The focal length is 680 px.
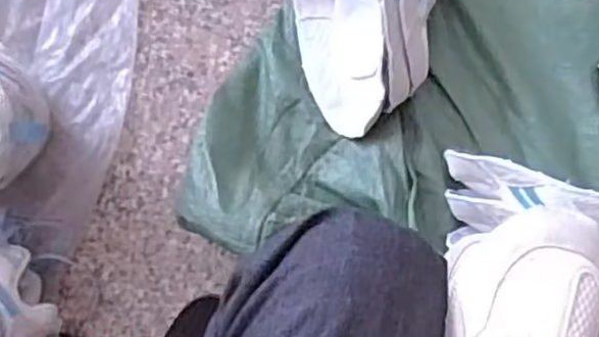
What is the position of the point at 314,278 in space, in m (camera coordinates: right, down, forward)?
(0.009, 0.059, 0.377)

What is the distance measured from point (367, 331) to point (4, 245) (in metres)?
0.514

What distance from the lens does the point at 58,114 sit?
85.4 centimetres

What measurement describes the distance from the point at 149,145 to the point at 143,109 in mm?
48

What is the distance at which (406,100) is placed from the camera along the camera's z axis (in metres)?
0.787

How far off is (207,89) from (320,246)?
49.6 centimetres

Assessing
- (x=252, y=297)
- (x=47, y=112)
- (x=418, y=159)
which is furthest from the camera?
(x=47, y=112)

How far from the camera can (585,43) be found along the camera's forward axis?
0.790 meters

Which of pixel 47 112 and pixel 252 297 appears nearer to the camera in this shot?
pixel 252 297

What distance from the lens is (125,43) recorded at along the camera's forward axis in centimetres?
87.2

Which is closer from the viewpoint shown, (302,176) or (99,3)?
(302,176)

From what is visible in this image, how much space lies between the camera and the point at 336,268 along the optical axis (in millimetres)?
373

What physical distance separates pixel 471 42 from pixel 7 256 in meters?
0.565

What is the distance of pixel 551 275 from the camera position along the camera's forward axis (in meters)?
0.343

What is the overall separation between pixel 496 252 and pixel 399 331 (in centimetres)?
6.7

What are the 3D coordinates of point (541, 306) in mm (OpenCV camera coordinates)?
(122, 70, 340)

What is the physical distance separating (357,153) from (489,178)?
0.500 ft

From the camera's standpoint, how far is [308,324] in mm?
363

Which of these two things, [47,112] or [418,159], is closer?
[418,159]

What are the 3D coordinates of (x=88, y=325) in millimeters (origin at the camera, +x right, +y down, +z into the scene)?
(-229, 170, 793)

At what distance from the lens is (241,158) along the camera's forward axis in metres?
0.756

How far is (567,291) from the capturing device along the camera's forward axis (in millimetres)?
338

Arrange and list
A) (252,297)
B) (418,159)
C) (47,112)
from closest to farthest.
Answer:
(252,297)
(418,159)
(47,112)
